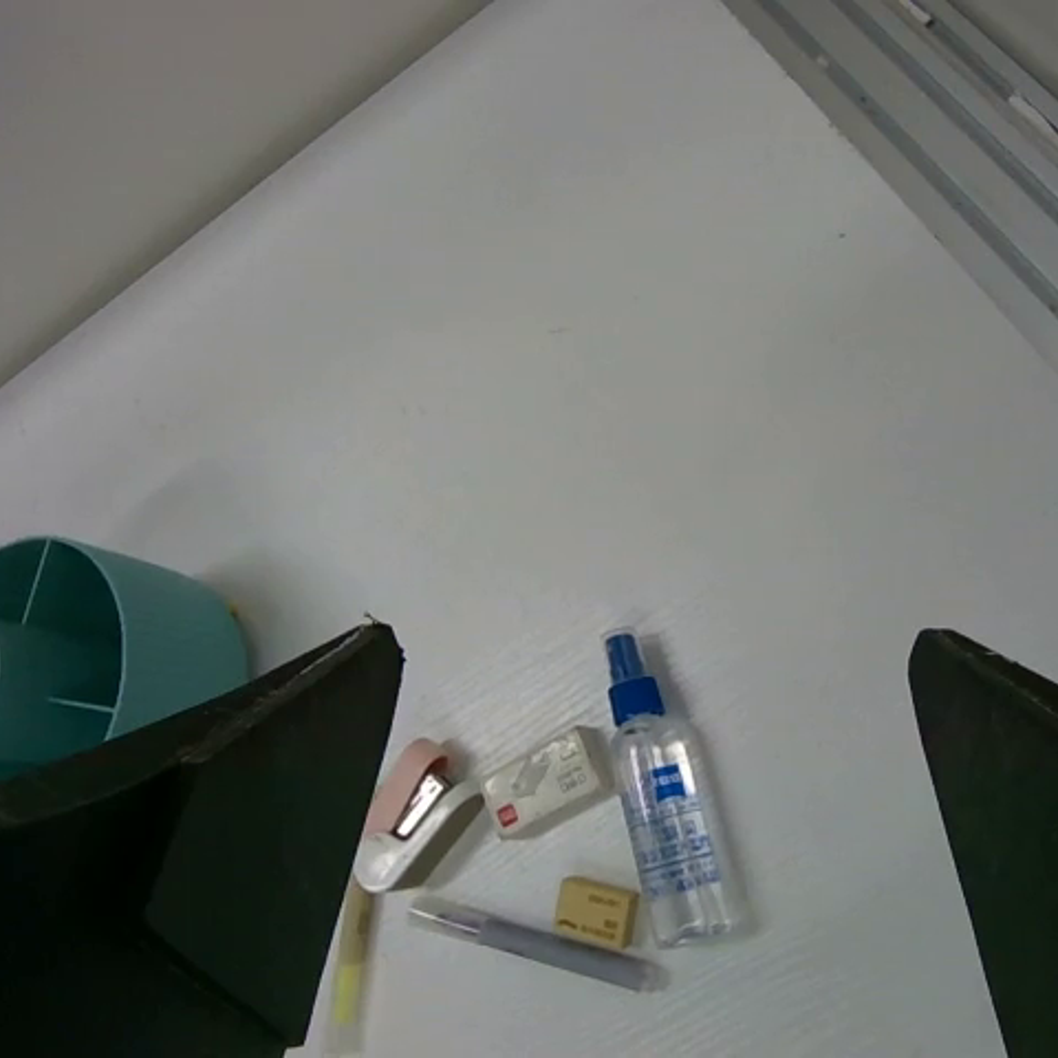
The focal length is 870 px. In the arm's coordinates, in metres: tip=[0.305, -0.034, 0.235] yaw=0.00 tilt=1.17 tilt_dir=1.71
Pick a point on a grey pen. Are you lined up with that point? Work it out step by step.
Grey pen: pixel (530, 944)
Spot straight below the gripper: (836, 729)
Offset right in the image ≈ -0.134 m
Offset up in the image ≈ -0.088 m
Image right, in the arm's axes = (cos(yaw), sin(yaw)) = (cos(0.00), sin(0.00)) = (1.000, 0.000)
Image up, in the arm's axes = (-sin(yaw), cos(yaw)) = (0.000, 1.000)
Move = offset right × image right + offset up × image up = -0.134 × (1.000, 0.000) + (-0.088) × (0.000, 1.000) = (-0.134, -0.088) m
New position = tip + move = (0.305, -0.034) + (-0.134, -0.088) = (0.171, -0.122) m
Distance to move = √((-0.134)² + (-0.088)²) = 0.160 m
Lined up (within 0.02 m)? 0.160 ≥ 0.02, so no
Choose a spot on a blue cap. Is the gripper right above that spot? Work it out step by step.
Blue cap: pixel (638, 697)
Spot straight below the gripper: (836, 729)
Offset right in the image ≈ -0.080 m
Offset up in the image ≈ 0.014 m
Image right, in the arm's axes = (cos(yaw), sin(yaw)) = (cos(0.00), sin(0.00)) = (1.000, 0.000)
Image up, in the arm's axes = (-sin(yaw), cos(yaw)) = (0.000, 1.000)
Move = offset right × image right + offset up × image up = -0.080 × (1.000, 0.000) + 0.014 × (0.000, 1.000) = (-0.080, 0.014) m
New position = tip + move = (0.305, -0.034) + (-0.080, 0.014) = (0.225, -0.020) m
Distance to move = √((-0.080)² + 0.014²) = 0.081 m
Lined up (within 0.02 m)? 0.081 ≥ 0.02, so no
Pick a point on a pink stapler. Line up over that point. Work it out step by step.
Pink stapler: pixel (415, 812)
Spot straight below the gripper: (836, 729)
Offset right in the image ≈ -0.187 m
Offset up in the image ≈ -0.034 m
Image right, in the arm's axes = (cos(yaw), sin(yaw)) = (cos(0.00), sin(0.00)) = (1.000, 0.000)
Image up, in the arm's axes = (-sin(yaw), cos(yaw)) = (0.000, 1.000)
Move = offset right × image right + offset up × image up = -0.187 × (1.000, 0.000) + (-0.034) × (0.000, 1.000) = (-0.187, -0.034) m
New position = tip + move = (0.305, -0.034) + (-0.187, -0.034) = (0.118, -0.068) m
Distance to move = √((-0.187)² + (-0.034)²) = 0.190 m
Lined up before the move (within 0.02 m)? 0.190 ≥ 0.02, so no
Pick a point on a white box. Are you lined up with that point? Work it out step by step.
White box: pixel (547, 781)
Spot straight below the gripper: (836, 729)
Offset right in the image ≈ -0.125 m
Offset up in the image ≈ -0.020 m
Image right, in the arm's axes = (cos(yaw), sin(yaw)) = (cos(0.00), sin(0.00)) = (1.000, 0.000)
Image up, in the arm's axes = (-sin(yaw), cos(yaw)) = (0.000, 1.000)
Move = offset right × image right + offset up × image up = -0.125 × (1.000, 0.000) + (-0.020) × (0.000, 1.000) = (-0.125, -0.020) m
New position = tip + move = (0.305, -0.034) + (-0.125, -0.020) = (0.180, -0.054) m
Distance to move = √((-0.125)² + (-0.020)²) = 0.127 m
Lined up (within 0.02 m)? 0.127 ≥ 0.02, so no
